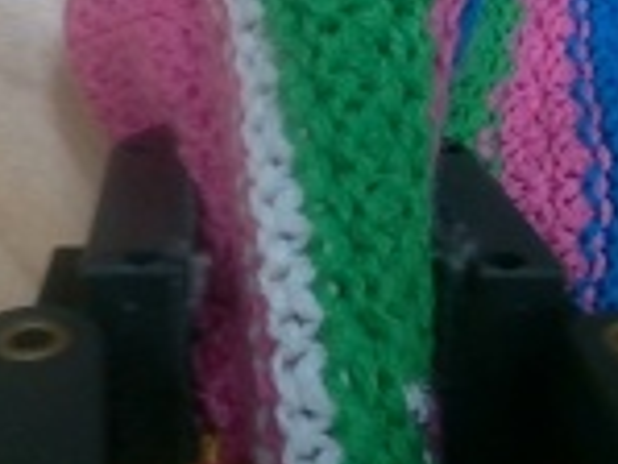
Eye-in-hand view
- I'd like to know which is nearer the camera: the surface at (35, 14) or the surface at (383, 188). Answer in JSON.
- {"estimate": "surface at (383, 188)"}
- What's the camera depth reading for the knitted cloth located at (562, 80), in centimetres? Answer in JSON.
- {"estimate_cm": 9.8}
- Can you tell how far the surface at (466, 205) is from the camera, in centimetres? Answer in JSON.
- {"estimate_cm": 8.2}
